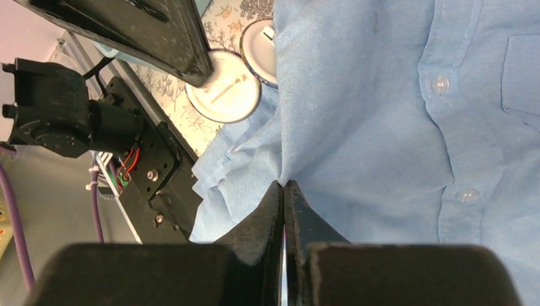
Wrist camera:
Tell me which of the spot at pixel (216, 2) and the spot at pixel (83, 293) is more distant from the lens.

the spot at pixel (216, 2)

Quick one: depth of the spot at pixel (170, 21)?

about 153 mm

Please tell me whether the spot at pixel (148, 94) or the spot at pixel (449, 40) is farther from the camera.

the spot at pixel (148, 94)

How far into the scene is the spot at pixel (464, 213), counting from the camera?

about 205 mm

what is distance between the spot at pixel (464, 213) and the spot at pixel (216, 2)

about 366 mm

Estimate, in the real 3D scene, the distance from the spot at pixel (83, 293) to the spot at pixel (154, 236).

about 400 mm

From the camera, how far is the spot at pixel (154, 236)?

about 402 mm

